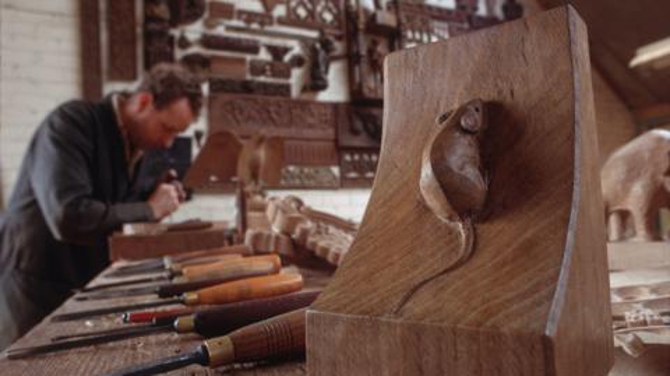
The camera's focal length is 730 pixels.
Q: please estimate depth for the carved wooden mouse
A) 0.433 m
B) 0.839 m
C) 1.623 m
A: A)
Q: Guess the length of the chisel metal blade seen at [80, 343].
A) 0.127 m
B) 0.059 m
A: A)
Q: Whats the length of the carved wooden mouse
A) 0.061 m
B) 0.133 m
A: B)
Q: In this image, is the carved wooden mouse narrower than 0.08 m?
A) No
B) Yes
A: B)
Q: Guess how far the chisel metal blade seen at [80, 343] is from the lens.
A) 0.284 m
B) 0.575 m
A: B)
